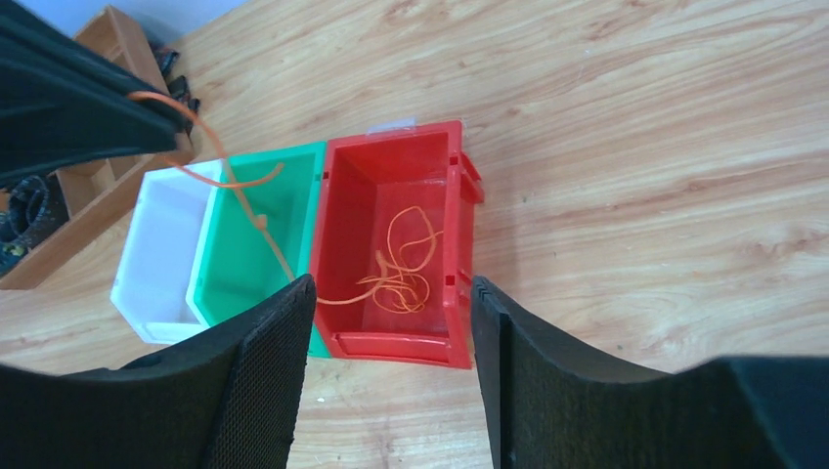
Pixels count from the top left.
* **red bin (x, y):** (x=343, y=195)
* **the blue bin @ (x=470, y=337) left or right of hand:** no blue bin in this image
